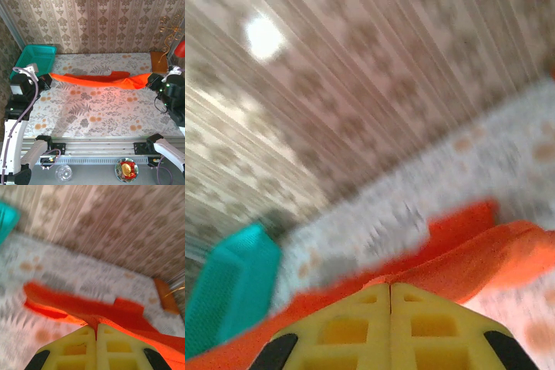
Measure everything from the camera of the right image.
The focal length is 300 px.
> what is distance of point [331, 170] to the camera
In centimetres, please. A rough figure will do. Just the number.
77
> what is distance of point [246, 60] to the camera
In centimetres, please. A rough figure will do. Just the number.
57
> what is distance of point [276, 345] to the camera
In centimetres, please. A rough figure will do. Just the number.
6
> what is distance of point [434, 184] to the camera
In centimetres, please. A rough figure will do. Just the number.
65
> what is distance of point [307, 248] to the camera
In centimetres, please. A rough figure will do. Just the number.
82
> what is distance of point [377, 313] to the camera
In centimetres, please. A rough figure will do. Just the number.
7
